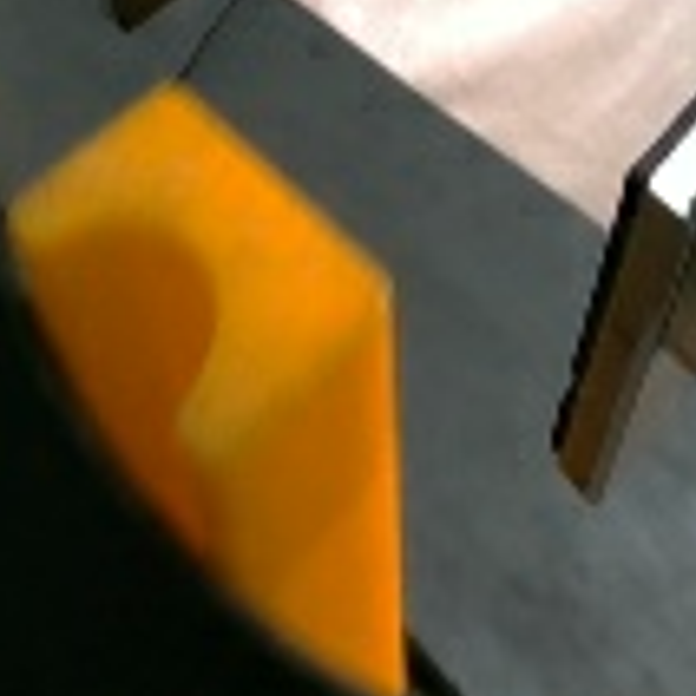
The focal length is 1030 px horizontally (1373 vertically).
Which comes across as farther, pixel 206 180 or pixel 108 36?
pixel 108 36

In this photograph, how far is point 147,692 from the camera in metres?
0.12

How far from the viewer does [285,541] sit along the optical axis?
127mm

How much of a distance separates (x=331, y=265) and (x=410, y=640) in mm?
235

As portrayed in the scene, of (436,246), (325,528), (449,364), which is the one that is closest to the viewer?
(325,528)

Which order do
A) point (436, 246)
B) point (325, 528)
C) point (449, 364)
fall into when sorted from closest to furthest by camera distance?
point (325, 528) < point (449, 364) < point (436, 246)

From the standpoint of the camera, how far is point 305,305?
0.12 m

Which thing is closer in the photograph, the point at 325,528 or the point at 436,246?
the point at 325,528

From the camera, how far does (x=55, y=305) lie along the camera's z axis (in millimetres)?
138

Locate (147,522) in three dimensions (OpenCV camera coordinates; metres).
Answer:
(-0.024, 0.015, 0.121)

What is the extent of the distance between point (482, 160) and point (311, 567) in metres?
0.39

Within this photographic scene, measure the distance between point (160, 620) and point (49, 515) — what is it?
21 mm

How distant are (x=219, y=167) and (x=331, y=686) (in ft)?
0.19

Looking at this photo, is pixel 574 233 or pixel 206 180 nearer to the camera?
pixel 206 180

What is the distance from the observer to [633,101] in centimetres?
57.4

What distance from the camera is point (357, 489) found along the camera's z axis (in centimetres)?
13.4

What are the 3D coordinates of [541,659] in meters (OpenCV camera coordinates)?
(0.064, 0.078, 0.343)

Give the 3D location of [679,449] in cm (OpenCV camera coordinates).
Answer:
(12.7, 3.0, 40.2)

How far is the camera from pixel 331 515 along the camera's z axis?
13.2cm

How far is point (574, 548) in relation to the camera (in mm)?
371

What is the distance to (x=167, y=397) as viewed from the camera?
0.13 meters

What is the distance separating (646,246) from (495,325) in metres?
0.33

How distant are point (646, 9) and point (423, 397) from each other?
263 mm
